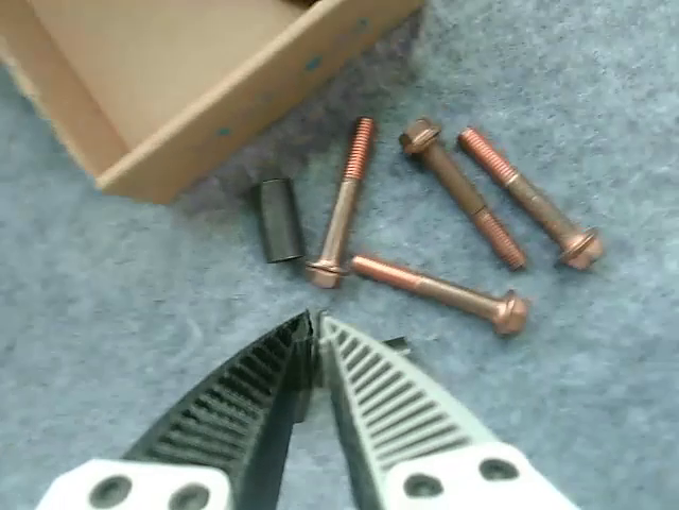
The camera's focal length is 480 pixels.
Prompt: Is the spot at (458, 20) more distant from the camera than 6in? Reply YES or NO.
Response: YES

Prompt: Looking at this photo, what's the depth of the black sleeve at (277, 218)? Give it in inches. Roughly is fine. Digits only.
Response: 8

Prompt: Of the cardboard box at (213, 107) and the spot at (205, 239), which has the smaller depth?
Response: cardboard box at (213, 107)

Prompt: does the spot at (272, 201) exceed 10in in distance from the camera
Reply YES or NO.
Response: NO

